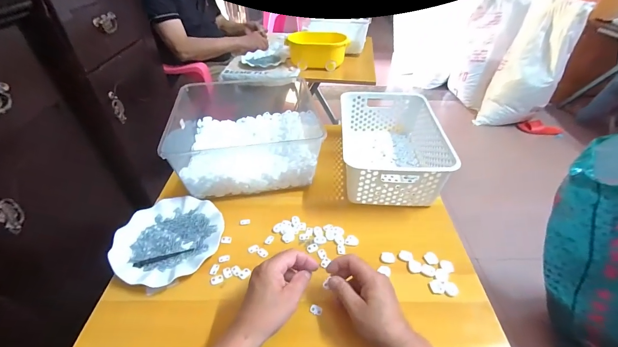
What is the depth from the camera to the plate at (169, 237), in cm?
52.5
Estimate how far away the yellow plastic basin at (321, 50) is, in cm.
118.1
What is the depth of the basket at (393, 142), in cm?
66.5
